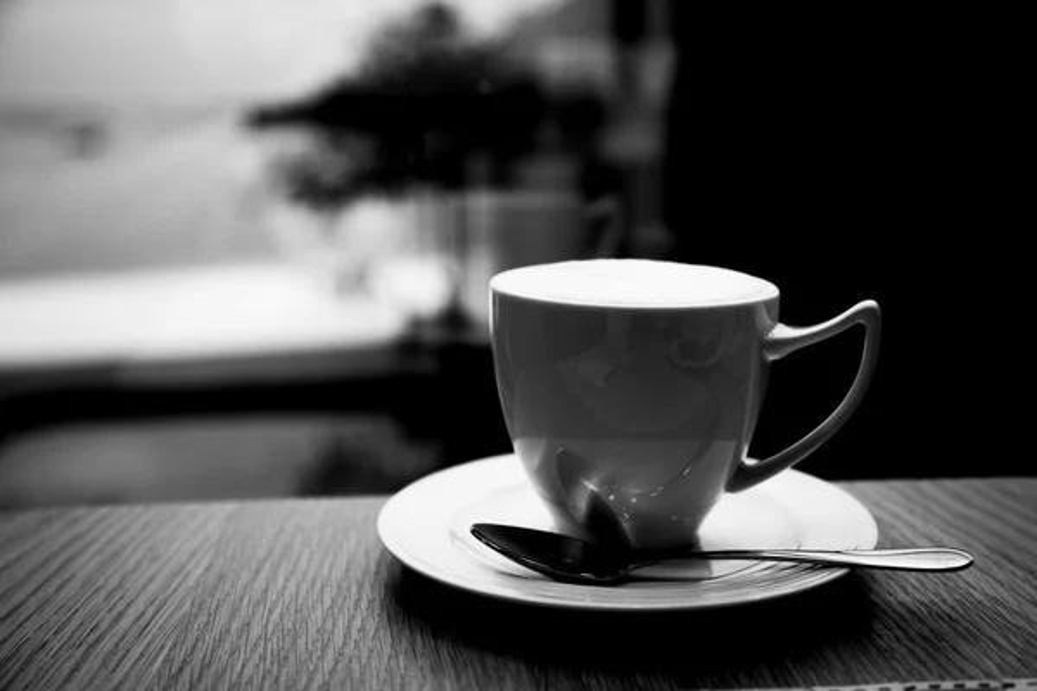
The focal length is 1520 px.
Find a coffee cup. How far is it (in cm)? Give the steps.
Pixel: (648, 387)
Endpoints: (500, 398), (870, 377)
Span in pixels = √((870 − 500)² + (398 − 377)²) = 371 px
Real span ≈ 11.0 cm
Distance from the camera = focal length × real span / span in pixels = 1520 × 11.0 / 371 = 45.1 cm
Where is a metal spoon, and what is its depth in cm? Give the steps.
Pixel: (624, 562)
Endpoints: (472, 534), (970, 562)
Span in pixels = √((970 − 472)² + (562 − 534)²) = 499 px
Real span ≈ 14.6 cm
Distance from the camera = focal length × real span / span in pixels = 1520 × 14.6 / 499 = 44.5 cm
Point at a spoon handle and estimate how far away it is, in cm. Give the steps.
Pixel: (856, 558)
Endpoints: (690, 555), (970, 558)
Span in pixels = √((970 − 690)² + (558 − 555)²) = 280 px
Real span ≈ 7.9 cm
Distance from the camera = focal length × real span / span in pixels = 1520 × 7.9 / 280 = 42.9 cm
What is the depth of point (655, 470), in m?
0.450
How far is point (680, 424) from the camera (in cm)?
44.3
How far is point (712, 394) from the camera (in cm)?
44.4
